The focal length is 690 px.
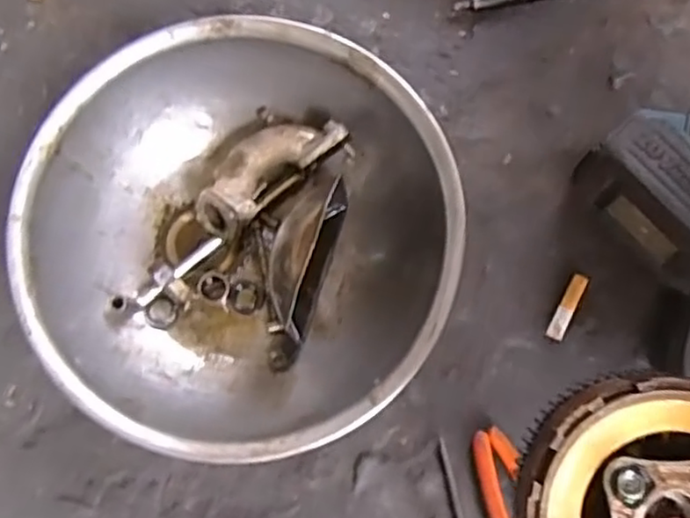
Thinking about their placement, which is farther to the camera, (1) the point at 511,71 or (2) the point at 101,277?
(1) the point at 511,71

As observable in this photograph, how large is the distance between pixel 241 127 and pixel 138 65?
0.279 feet

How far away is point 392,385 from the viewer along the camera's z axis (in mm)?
391

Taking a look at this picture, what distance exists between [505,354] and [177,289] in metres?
0.228

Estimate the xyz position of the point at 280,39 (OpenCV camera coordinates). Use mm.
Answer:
(-41, -139, 433)

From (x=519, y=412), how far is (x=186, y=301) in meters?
0.234

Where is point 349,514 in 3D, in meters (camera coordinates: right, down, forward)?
(0.003, 0.164, 0.447)

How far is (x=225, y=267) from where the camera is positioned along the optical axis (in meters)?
0.474

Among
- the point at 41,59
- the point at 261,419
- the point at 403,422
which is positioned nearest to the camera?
the point at 261,419

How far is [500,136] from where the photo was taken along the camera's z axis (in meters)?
0.509

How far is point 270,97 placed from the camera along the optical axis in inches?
18.68

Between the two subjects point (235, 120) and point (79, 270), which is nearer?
point (79, 270)

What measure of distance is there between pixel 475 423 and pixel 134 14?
387mm

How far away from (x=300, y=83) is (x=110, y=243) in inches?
6.58

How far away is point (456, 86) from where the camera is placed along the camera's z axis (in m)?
0.511

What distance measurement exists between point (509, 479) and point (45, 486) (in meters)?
0.299

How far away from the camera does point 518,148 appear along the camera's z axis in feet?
1.671

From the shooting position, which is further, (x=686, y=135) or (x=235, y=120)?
(x=235, y=120)

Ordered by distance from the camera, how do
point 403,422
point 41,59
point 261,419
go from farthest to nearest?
point 41,59
point 403,422
point 261,419

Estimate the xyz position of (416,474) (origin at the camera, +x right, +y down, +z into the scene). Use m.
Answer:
(0.046, 0.139, 0.449)

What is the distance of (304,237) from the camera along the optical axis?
1.365 feet

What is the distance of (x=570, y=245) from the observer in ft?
1.598

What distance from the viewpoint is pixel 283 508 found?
44.8cm
